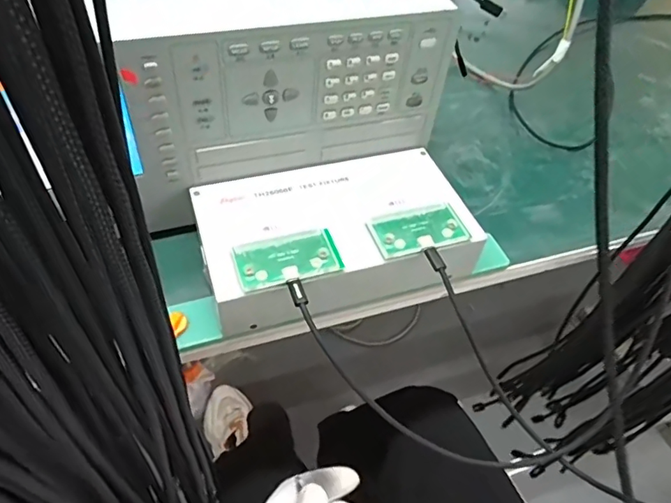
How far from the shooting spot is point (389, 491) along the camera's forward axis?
0.63 m

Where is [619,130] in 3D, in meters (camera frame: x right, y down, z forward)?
(0.346, -0.148, 0.621)

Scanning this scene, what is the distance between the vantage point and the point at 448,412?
0.64 meters

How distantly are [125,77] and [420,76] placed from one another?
0.747 ft

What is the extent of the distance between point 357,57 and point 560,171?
0.30 metres

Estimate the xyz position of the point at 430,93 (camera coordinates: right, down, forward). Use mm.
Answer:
(81, -136, 437)

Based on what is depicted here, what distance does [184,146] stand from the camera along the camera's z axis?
15.36 inches

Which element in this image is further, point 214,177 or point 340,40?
point 214,177

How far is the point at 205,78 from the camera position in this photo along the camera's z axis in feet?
1.16

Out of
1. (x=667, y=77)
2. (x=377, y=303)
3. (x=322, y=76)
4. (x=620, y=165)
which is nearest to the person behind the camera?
(x=322, y=76)

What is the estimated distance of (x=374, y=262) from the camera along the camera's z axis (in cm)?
38.4

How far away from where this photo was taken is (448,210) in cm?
41.2

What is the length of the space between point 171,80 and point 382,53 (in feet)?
0.52

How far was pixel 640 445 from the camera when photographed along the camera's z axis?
1.10 metres

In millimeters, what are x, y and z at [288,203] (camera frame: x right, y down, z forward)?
(-39, -40, 419)

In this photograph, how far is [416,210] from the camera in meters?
0.42

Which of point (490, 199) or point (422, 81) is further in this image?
point (490, 199)

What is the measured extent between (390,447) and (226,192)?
1.430 feet

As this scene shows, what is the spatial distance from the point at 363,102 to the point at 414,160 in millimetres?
82

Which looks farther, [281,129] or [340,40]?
[281,129]

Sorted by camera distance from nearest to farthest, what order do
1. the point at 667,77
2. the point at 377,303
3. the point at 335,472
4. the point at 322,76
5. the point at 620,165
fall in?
the point at 335,472, the point at 322,76, the point at 377,303, the point at 620,165, the point at 667,77

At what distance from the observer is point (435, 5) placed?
1.335ft

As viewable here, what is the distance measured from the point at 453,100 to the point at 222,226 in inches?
14.85
